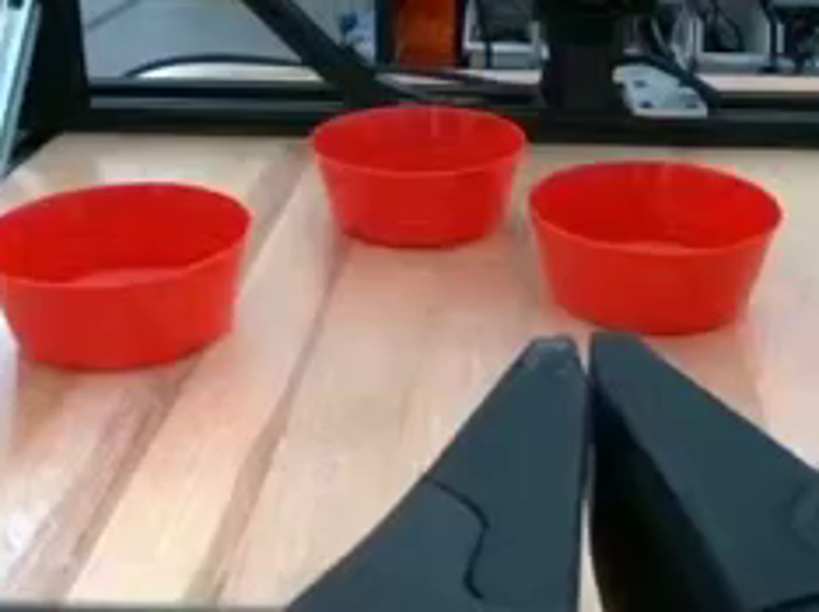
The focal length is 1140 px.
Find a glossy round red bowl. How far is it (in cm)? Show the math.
Position in the image: (421, 138)
Edges: (323, 176), (512, 176)
Size in the image = 512 - 323 = 189 px
Physical size: about 10.5 cm
Depth = focal length * physical size / size in the image = 1140 * 10.5 / 189 = 63.3 cm
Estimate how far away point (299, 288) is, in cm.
58.8
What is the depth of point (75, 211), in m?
0.565
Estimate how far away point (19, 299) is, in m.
0.496
